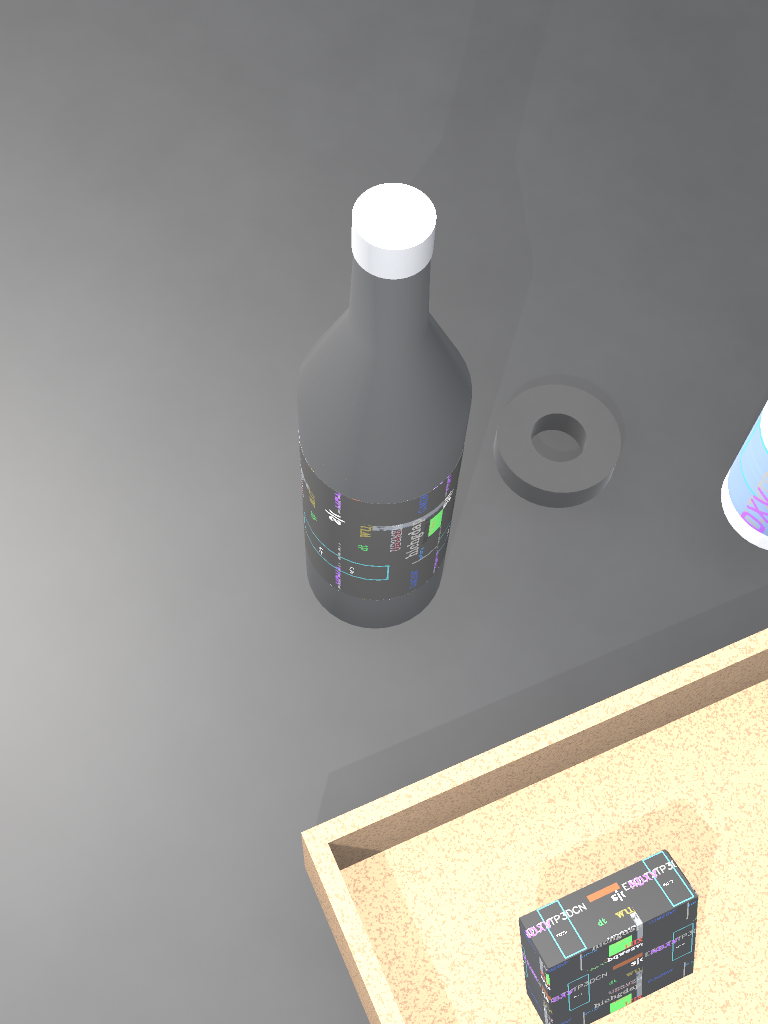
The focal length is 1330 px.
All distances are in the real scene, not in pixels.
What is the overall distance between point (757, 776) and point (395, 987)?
0.215 metres

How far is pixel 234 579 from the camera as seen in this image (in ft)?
2.410

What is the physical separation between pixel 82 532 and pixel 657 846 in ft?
1.157

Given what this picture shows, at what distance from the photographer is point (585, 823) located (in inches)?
26.64

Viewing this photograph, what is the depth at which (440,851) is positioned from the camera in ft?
2.192

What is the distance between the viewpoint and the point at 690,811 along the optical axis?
0.681m

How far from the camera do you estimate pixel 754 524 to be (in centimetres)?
73.8

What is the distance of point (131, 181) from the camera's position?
85.7 cm

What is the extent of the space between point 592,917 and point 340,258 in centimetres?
43.5

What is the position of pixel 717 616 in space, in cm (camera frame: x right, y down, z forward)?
(18.4, 5.8, 73.3)

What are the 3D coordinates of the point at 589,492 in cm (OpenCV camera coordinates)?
(11.6, -1.1, 75.2)

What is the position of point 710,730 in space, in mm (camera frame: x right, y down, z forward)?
(172, 115, 701)

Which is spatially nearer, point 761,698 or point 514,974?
point 514,974

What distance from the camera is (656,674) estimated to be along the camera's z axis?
717 millimetres

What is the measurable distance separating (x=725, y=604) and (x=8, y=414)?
1.392 feet

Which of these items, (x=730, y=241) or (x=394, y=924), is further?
(x=730, y=241)

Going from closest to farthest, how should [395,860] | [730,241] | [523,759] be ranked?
[523,759] → [395,860] → [730,241]

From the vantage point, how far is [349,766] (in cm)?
68.9

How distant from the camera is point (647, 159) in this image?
0.878 m

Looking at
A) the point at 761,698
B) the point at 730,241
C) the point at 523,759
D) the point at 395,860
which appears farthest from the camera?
the point at 730,241

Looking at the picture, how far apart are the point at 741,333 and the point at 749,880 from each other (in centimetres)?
33.3

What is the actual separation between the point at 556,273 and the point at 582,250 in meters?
0.025
